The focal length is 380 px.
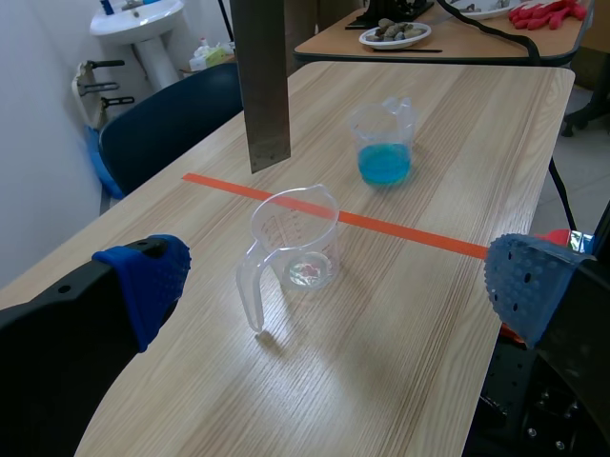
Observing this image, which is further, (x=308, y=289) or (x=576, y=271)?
(x=308, y=289)

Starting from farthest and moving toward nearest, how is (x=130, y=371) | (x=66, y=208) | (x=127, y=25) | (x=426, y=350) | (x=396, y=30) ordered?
(x=127, y=25) > (x=66, y=208) > (x=396, y=30) > (x=130, y=371) > (x=426, y=350)

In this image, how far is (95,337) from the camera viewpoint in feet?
0.262

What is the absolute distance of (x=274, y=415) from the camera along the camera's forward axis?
1.067 feet

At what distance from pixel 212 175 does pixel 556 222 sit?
1.317 metres

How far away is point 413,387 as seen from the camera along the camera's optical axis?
0.321 m

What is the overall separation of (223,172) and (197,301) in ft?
0.908

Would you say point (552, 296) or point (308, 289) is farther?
point (308, 289)

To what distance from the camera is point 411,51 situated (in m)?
0.892

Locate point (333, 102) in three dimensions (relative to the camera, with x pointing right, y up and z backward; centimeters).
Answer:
(5.2, 27.7, -77.4)

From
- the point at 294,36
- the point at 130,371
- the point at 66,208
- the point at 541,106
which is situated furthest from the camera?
the point at 66,208

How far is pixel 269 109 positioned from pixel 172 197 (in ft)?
1.306

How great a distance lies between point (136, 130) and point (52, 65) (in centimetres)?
189.1

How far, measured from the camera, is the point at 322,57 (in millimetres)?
998

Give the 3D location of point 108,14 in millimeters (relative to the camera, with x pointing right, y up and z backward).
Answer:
(-1221, 1358, -2266)

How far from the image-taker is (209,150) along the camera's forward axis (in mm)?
713

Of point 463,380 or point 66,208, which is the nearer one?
point 463,380

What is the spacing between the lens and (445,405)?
0.305 metres

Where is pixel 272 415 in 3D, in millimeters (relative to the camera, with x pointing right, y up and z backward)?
(-31, -157, -326)

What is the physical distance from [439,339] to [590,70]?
2.236 meters

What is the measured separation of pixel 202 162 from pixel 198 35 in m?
2.118

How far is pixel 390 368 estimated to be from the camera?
0.337 metres

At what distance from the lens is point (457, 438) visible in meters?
0.286
